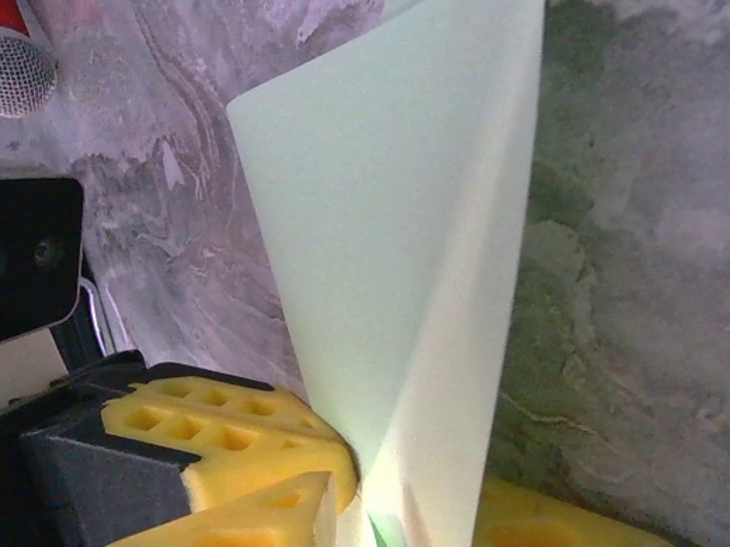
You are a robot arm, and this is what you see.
**Question:** Need depth of the surface at (4, 253) from the camera. Report lengths in millimetres.
**Answer:** About 134 mm.

**Question:** Is the paper at (405, 202) more distant from the camera than 200 mm?
**Answer:** no

**Question:** For this image, determine the depth of the surface at (542, 237). Report lengths in millimetres.
**Answer:** About 74 mm from the camera.

